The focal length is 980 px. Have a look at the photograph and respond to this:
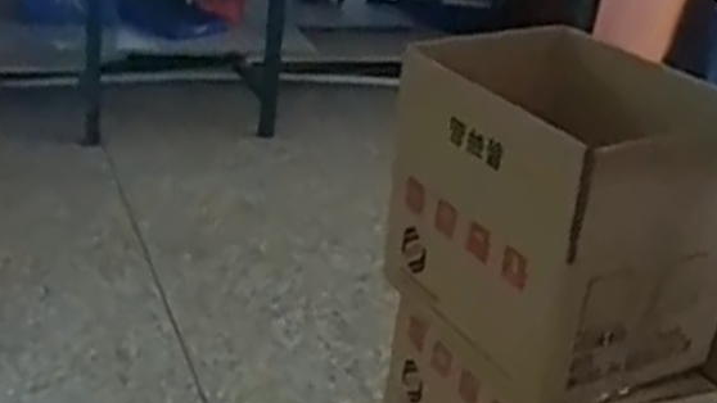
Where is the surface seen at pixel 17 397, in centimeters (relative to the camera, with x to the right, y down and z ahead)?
(-59.8, 34.3, 168.3)

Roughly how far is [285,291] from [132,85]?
0.997m

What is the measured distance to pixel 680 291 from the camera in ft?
3.500

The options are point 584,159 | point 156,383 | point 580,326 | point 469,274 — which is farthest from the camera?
point 156,383

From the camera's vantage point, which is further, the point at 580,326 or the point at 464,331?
the point at 464,331

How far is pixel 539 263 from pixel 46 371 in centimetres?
103.4

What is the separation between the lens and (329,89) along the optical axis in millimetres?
2860

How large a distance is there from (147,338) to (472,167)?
94.4cm

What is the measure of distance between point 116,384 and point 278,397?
0.295 metres

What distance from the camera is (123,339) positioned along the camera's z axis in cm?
181.4

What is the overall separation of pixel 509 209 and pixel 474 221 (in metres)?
0.069

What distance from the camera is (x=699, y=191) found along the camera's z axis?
983mm

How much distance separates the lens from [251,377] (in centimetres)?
173.6

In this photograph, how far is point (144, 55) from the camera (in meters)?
2.741

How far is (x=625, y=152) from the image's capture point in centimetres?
90.7

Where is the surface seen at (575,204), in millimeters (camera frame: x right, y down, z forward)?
(206, 3, 937)

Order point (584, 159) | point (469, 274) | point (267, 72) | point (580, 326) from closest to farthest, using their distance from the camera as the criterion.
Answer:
point (584, 159), point (580, 326), point (469, 274), point (267, 72)

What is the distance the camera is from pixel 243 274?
208.6cm

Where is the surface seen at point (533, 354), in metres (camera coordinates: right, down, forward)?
(0.183, 0.161, 1.025)

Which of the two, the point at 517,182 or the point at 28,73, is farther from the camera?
the point at 28,73

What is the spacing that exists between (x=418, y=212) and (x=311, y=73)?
156.7cm

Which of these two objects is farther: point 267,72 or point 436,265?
point 267,72

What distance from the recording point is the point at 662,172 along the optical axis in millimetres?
943
